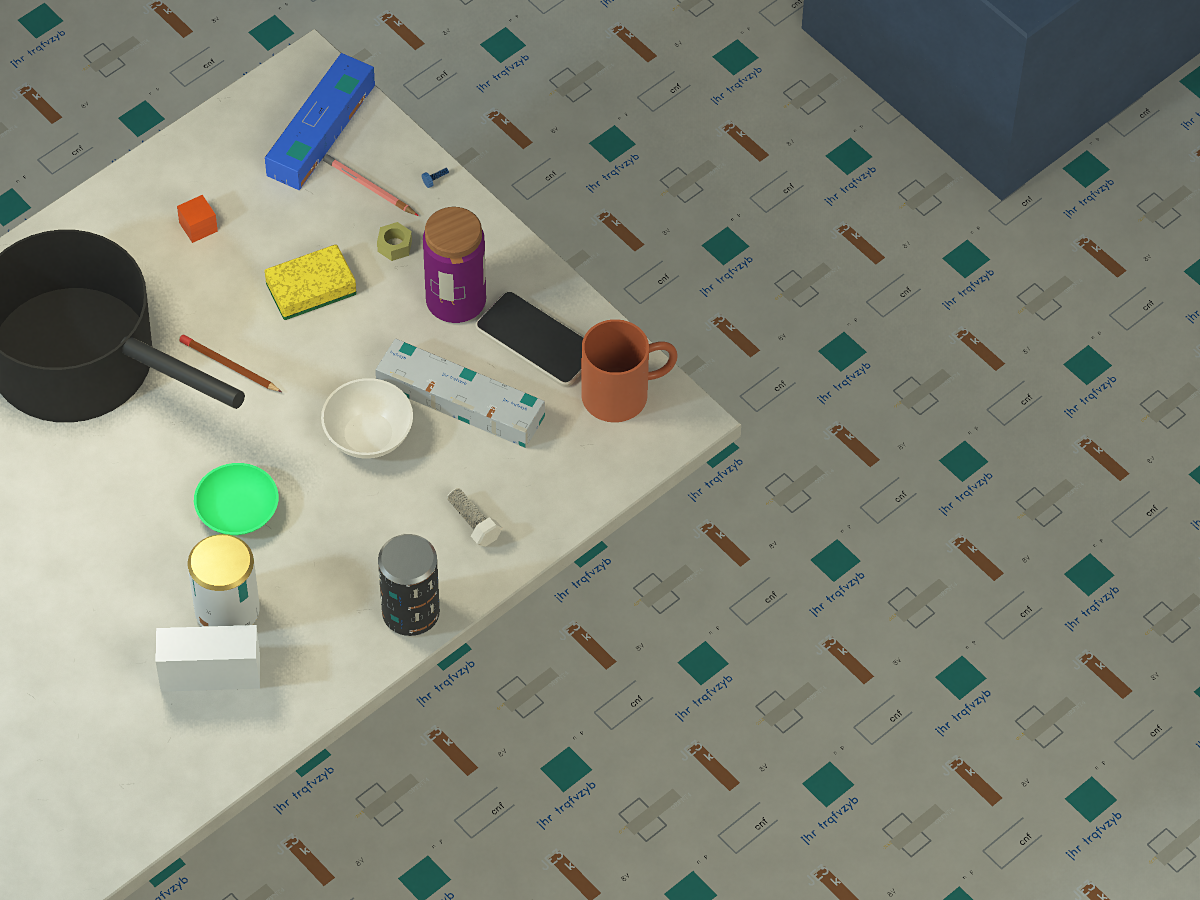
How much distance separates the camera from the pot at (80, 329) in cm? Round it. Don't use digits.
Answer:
four hundred seventy-three centimetres
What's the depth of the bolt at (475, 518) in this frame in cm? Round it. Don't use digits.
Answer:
four hundred fifty-seven centimetres
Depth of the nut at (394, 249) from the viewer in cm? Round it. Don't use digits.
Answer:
four hundred seventy-seven centimetres
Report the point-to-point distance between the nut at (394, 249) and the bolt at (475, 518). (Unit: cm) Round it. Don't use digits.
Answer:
forty centimetres
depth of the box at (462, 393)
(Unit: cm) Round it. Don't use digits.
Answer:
four hundred sixty-five centimetres
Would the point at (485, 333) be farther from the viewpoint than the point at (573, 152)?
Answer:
no
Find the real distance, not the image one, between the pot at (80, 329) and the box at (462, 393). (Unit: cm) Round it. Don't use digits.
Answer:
forty-seven centimetres
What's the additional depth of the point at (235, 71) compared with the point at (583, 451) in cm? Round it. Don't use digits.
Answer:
one hundred sixteen centimetres
